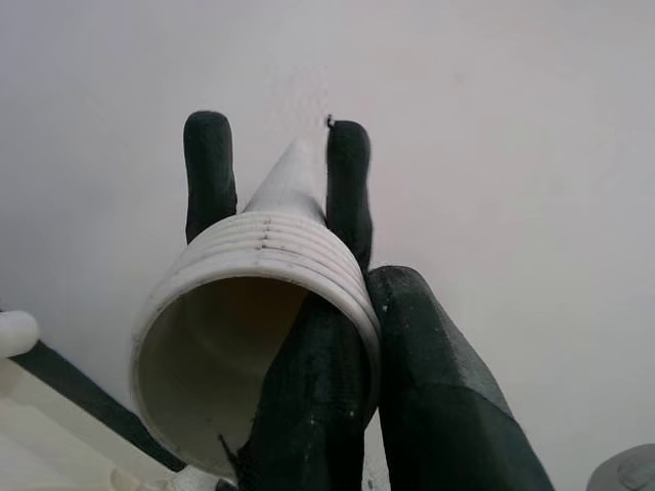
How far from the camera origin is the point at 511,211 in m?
0.679

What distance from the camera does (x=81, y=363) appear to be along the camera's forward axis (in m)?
0.650

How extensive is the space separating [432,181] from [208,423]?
643 mm

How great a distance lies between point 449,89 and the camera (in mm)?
701

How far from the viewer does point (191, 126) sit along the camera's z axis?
16.1 cm

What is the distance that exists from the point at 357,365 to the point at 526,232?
688 millimetres

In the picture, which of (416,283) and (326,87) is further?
(326,87)

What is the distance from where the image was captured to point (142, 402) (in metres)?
0.075

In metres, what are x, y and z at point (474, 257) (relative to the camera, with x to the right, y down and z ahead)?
(0.225, 0.021, 0.668)

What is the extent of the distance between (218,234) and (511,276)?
0.668 metres

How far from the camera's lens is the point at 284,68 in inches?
28.05

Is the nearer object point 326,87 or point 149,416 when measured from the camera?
point 149,416

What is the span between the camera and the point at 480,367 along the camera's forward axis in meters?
0.063

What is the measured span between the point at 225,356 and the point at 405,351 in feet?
0.171

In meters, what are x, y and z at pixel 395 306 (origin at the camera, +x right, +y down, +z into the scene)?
(0.011, 0.011, 0.071)

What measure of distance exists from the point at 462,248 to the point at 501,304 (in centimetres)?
10.7

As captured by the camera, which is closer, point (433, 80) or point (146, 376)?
point (146, 376)

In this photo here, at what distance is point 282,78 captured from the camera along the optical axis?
71.1 centimetres

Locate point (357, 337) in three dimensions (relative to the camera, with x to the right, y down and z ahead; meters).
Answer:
(0.004, 0.015, 0.067)

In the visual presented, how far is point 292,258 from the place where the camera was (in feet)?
0.231
